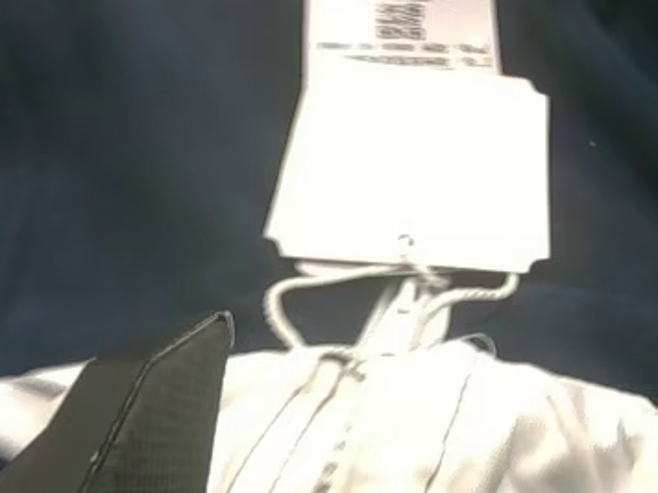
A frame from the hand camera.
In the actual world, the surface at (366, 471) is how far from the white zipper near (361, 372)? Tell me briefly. Estimated: 20 millimeters.
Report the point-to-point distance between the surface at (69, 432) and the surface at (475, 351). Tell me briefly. They're about 85 millimeters apart.
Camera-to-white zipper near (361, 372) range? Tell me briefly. Roughly 134 millimeters.
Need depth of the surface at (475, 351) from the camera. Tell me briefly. Its depth is about 135 millimeters.
